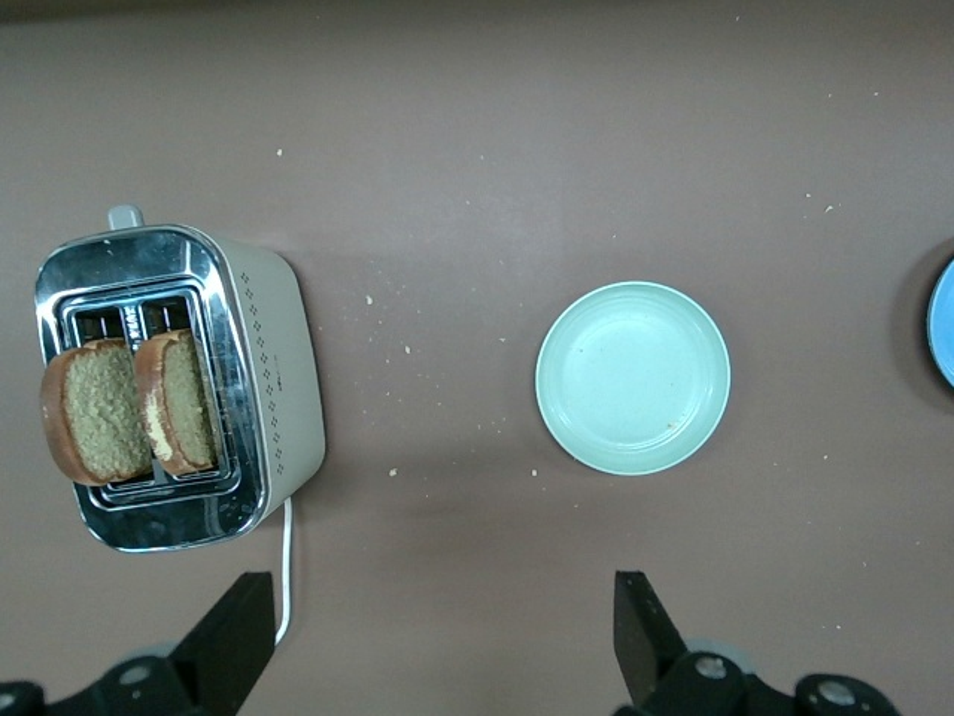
Suppose a grasp at the current spot misses the toaster. Seen from the camera, which side of the empty grasp is the toaster on, left or right?
left
If this photo were flipped left to right, which half would the toaster appear in, left or right?
right
